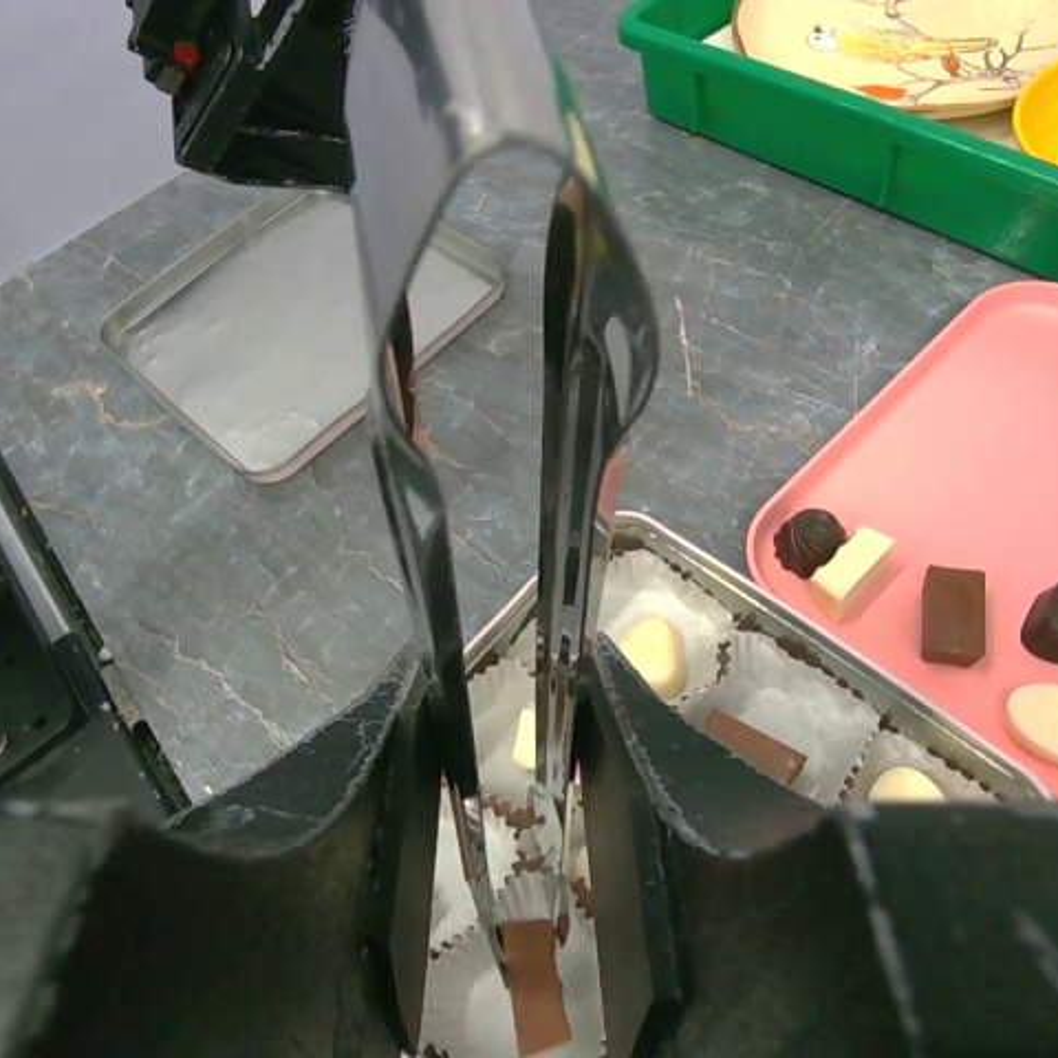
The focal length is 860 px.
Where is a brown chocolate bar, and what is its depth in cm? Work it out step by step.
Pixel: (955, 594)
Edge pixels: (954, 569), (954, 664)
Size in pixels = 664 - 569 = 95 px
Physical size ≈ 3.7 cm
Depth = focal length · physical size / size in pixels = 860 · 3.7 / 95 = 33.5 cm
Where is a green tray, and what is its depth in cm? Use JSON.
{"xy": [1043, 219], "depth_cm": 39.1}
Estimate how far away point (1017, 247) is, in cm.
41.5
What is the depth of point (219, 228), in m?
0.557
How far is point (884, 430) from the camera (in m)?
0.386
